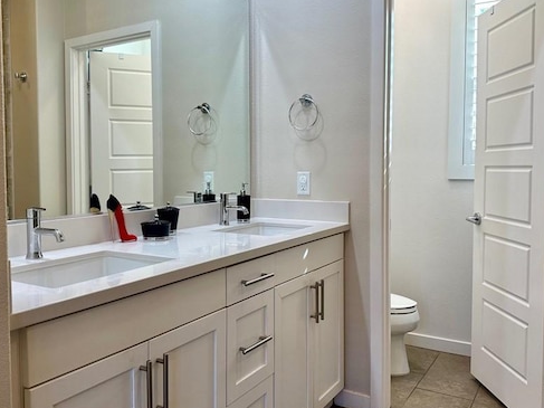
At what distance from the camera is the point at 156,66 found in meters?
2.17

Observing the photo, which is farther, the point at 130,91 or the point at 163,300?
the point at 130,91

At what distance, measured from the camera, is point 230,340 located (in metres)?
1.60

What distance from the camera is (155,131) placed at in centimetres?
219

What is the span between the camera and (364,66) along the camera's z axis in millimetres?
2330

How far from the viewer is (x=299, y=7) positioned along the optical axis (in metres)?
2.49

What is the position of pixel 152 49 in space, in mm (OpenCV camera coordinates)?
(-513, -662, 2136)

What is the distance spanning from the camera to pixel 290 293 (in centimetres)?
196

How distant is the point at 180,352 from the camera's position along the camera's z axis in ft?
4.53

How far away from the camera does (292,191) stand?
8.46 feet

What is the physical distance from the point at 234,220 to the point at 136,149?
66 centimetres

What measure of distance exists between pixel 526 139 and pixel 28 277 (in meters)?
2.04

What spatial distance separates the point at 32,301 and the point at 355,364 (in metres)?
1.77

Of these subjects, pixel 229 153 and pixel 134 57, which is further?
pixel 229 153

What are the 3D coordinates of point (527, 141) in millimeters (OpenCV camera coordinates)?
(1124, -276, 2206)

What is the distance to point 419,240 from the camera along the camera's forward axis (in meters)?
3.22

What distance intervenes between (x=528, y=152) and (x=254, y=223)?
1297 millimetres

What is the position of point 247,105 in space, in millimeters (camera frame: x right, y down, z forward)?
(-131, -525, 2665)

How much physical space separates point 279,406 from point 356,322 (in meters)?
0.69

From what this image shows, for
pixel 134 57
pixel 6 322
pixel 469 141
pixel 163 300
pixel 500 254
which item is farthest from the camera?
pixel 469 141

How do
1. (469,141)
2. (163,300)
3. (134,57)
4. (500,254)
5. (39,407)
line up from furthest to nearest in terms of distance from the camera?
(469,141) > (500,254) > (134,57) > (163,300) > (39,407)

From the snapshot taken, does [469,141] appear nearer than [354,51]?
No

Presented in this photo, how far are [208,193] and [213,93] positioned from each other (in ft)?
1.66
